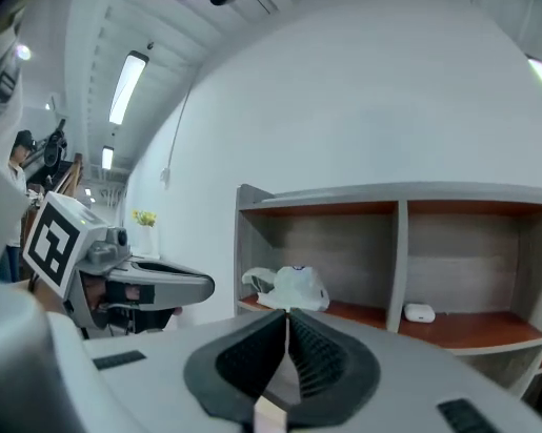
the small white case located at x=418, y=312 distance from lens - 7.0 inches.
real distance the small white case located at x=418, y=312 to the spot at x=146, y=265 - 16.6 inches.
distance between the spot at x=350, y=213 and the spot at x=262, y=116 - 19.5 inches.
